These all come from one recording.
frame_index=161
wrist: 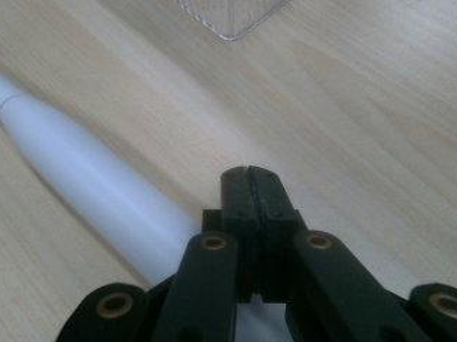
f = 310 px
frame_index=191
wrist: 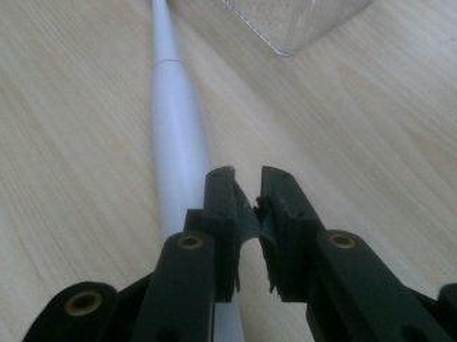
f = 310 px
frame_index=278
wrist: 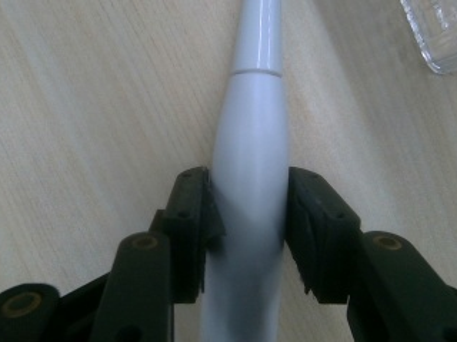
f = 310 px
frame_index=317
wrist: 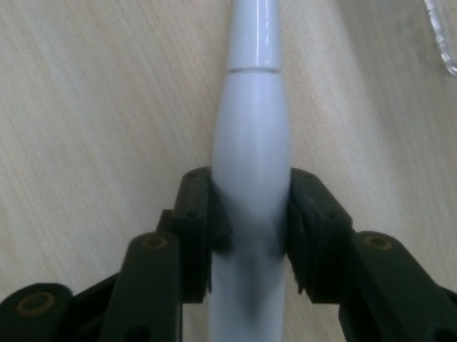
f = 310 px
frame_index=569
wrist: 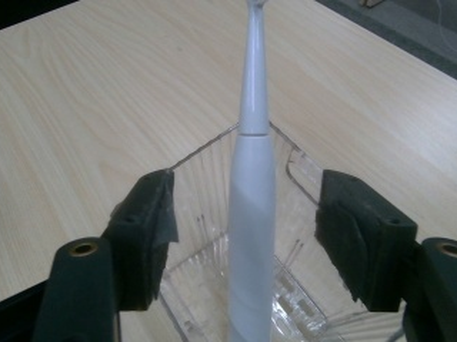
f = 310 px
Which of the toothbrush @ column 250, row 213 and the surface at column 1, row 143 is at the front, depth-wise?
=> The toothbrush @ column 250, row 213 is closer.
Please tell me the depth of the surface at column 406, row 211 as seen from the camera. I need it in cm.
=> 26.3 cm, roughly.
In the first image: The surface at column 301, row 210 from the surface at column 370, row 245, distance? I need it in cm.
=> I get 2.8 cm.
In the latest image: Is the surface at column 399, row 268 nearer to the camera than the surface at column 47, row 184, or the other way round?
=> The surface at column 399, row 268, I think.
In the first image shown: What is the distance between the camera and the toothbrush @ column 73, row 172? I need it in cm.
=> Looks like 12.3 cm.
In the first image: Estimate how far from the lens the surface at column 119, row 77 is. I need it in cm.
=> Maybe 14.6 cm.
